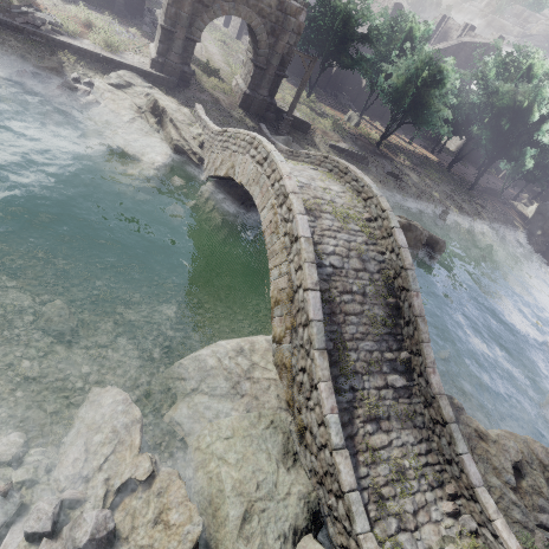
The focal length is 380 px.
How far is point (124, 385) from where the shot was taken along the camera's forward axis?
358 inches

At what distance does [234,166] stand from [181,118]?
19.5 feet

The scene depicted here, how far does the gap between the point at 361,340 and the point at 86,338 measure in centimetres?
733

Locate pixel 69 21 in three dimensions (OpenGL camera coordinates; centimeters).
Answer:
(-1096, 1345, -1943)

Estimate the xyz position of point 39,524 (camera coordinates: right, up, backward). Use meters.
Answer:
(-3.69, -3.92, -5.83)

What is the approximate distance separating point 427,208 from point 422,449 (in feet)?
82.1

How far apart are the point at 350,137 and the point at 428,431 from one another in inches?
1031

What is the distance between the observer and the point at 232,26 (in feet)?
137

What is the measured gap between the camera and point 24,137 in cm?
1487

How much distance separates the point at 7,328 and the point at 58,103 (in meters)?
12.2

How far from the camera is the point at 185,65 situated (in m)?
21.5

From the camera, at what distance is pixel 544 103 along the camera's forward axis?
110 ft

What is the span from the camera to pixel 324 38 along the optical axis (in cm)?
3059

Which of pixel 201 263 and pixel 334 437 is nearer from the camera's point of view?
pixel 334 437

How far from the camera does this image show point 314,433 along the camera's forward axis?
872cm

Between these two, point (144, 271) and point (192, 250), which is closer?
point (144, 271)

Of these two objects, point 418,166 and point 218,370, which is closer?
point 218,370

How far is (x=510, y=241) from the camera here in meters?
38.0

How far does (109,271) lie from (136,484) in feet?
23.0

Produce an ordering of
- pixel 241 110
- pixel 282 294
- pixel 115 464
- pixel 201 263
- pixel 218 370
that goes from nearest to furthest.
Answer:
pixel 115 464, pixel 218 370, pixel 282 294, pixel 201 263, pixel 241 110

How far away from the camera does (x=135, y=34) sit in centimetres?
2387

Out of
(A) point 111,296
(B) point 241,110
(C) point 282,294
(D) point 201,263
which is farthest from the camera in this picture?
(B) point 241,110

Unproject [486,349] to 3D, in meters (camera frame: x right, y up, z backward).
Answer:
(11.08, -3.92, -20.50)
